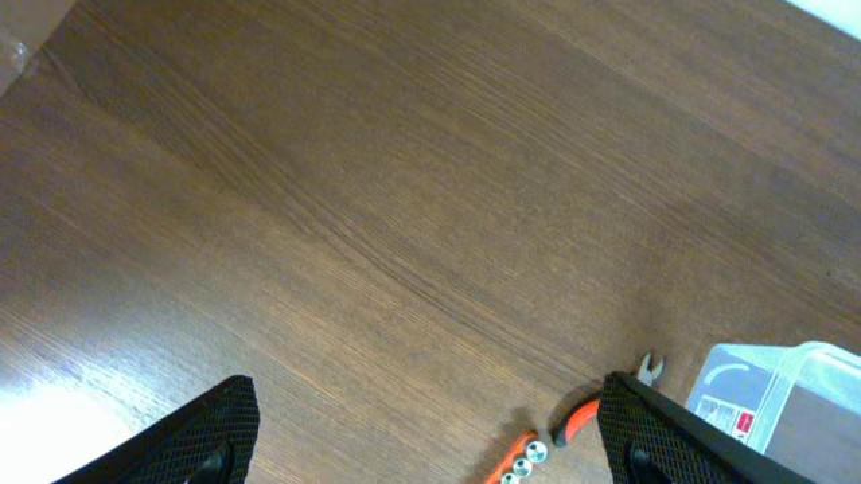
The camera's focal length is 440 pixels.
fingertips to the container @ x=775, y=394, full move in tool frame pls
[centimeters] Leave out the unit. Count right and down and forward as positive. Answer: 21.6, 13.3, 13.2
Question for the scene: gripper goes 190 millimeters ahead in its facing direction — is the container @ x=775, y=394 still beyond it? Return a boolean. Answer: false
